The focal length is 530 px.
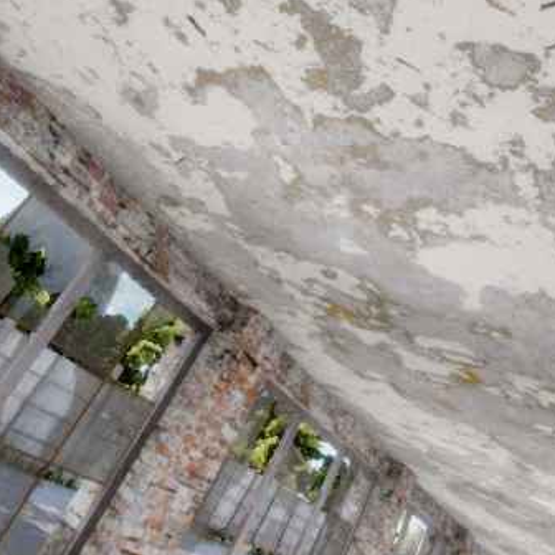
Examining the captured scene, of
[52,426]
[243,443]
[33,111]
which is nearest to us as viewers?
[33,111]

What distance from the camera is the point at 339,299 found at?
3468 mm

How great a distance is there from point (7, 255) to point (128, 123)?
68.9 ft

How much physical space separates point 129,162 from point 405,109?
2006 mm

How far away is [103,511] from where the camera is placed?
4.16 m

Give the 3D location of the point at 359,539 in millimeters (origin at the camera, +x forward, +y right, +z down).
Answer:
(7533, 1159, 3626)

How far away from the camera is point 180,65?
6.92ft

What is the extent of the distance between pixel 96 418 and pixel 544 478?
19747 millimetres

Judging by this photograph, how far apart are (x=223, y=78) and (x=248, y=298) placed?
2.57 metres

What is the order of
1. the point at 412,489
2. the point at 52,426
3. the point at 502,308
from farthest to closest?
the point at 52,426 > the point at 412,489 > the point at 502,308

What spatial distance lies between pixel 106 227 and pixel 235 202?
3.61 ft

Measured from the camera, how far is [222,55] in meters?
1.93

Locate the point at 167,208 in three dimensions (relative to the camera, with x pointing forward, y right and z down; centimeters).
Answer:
(357, -73, -47)

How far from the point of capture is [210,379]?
14.5 ft

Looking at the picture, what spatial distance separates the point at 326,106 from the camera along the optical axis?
1889 millimetres

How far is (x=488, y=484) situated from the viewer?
6205 millimetres

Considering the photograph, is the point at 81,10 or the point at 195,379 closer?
the point at 81,10

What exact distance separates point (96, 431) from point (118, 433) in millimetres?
18773

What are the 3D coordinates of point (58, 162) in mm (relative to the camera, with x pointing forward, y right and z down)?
(3256, -1328, -711)

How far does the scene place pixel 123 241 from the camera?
3704mm

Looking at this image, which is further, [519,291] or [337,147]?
[519,291]

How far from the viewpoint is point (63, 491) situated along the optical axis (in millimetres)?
19035

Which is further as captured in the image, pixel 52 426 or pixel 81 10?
pixel 52 426
